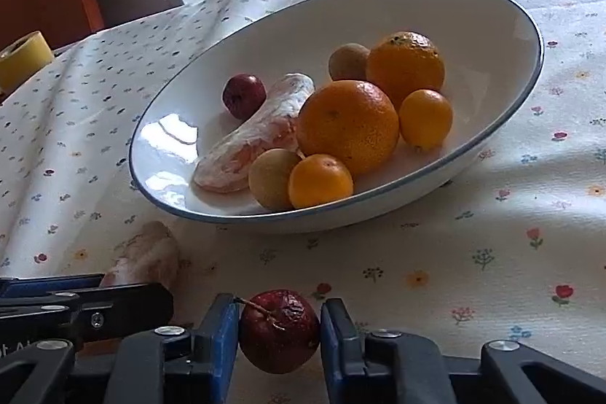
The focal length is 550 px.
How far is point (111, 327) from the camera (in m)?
0.166
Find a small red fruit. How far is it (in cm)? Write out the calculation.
Pixel: (279, 329)
Edges: (278, 289), (278, 374)
Size in pixels = 374 − 289 = 85 px
True size ≈ 2.2 cm
Depth = focal length × true size ÷ size in pixels = 550 × 2.2 ÷ 85 = 14.2 cm
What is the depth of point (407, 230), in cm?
21.2
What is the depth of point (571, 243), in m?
0.173
